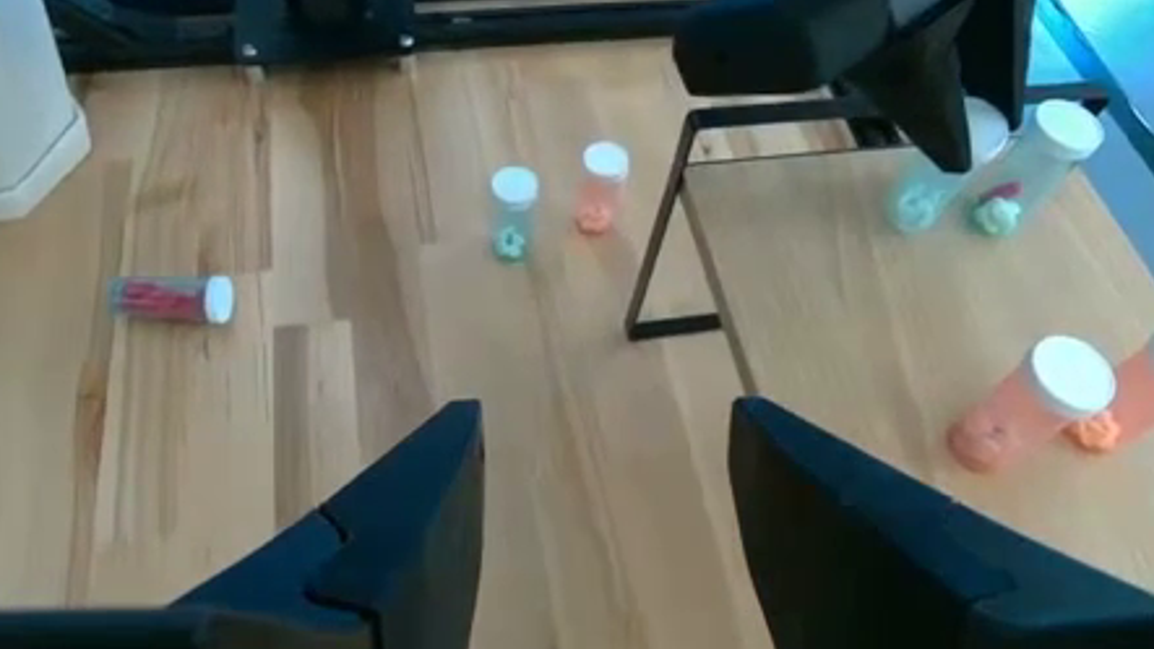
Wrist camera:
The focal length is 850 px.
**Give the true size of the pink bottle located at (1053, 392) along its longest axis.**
64 millimetres

